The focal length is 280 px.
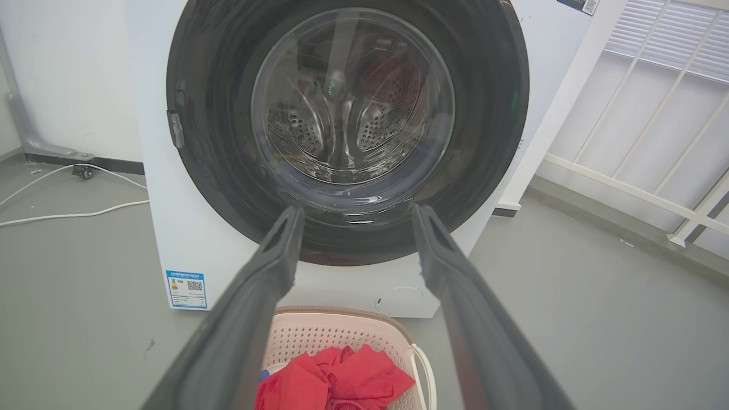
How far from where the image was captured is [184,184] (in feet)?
1.434

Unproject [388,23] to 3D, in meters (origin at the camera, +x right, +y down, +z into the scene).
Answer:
(0.035, -0.228, 0.361)

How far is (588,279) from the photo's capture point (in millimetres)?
1051

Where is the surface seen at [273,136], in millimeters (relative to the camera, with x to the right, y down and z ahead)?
(-142, -97, 448)

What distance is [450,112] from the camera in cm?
43.1

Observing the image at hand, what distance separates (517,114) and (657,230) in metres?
1.838

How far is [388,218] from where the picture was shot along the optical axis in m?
0.491

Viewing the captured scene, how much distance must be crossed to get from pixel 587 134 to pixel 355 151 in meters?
1.741

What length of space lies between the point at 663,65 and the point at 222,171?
6.648ft

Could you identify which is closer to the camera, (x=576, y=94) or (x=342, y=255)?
(x=342, y=255)

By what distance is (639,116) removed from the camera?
4.639ft

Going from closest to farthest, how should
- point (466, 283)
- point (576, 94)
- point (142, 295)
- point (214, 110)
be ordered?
point (466, 283), point (214, 110), point (142, 295), point (576, 94)

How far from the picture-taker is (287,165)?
482mm

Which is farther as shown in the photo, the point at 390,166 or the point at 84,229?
the point at 84,229

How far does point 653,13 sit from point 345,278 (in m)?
1.912

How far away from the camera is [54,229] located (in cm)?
72.2

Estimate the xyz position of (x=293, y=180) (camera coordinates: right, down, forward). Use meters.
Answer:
(-0.120, -0.030, 0.492)

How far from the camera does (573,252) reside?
47.34 inches

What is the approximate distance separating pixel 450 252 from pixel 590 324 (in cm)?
110.9

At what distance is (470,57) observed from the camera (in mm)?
366

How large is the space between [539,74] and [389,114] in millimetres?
234

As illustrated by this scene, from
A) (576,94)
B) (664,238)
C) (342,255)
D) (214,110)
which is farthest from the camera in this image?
(664,238)

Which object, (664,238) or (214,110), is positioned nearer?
(214,110)
